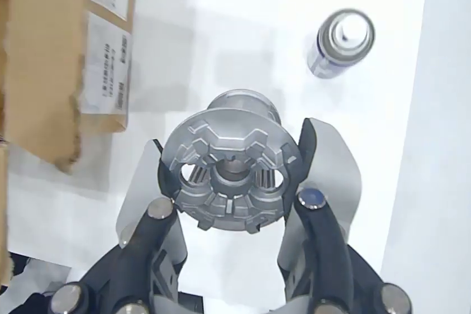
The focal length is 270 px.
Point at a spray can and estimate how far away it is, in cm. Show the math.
Location: (347, 35)
Edge pixels: (321, 26), (357, 62)
Span in the image = sqrt((357 - 321)^2 + (62 - 26)^2) = 51 px
Physical span ≈ 4.0 cm
Distance from the camera = focal length * physical span / span in the image = 270 * 4.0 / 51 = 21.2 cm
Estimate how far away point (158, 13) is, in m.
0.333
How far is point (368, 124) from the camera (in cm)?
30.3
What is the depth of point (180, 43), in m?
0.331
